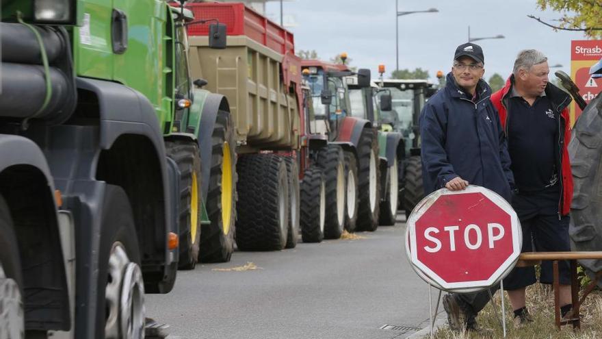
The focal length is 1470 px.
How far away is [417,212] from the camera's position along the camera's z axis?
8.39m

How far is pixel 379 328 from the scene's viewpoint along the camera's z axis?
10125 mm

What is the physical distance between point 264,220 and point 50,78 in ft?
39.4

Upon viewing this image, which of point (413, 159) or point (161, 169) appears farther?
point (413, 159)

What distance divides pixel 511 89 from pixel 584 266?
1.20 metres

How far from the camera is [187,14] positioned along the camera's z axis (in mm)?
13461

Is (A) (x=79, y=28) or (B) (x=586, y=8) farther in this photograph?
(B) (x=586, y=8)

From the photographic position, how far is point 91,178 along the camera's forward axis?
617 centimetres

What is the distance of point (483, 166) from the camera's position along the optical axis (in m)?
8.75

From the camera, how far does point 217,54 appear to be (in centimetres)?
1672

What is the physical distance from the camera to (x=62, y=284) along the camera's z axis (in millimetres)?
5711

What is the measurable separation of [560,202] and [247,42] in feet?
26.6

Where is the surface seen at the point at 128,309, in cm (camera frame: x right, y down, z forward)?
(-78, 63, 665)

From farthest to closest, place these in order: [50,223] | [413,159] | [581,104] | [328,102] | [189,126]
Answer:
[413,159] > [328,102] > [189,126] > [581,104] > [50,223]

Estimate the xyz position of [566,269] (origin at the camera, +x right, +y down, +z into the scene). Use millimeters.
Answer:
(1672, 630, 9266)

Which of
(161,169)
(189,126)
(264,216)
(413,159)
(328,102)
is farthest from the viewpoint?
(413,159)

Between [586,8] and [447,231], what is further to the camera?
[586,8]

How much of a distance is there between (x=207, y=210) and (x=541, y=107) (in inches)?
262

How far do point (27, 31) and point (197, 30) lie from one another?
36.7 feet

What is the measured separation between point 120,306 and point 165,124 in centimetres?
328

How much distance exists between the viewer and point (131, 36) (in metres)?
7.72

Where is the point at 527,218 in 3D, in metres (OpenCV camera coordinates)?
(1.42, 0.31, 9.23)

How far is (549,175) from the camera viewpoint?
30.1 feet
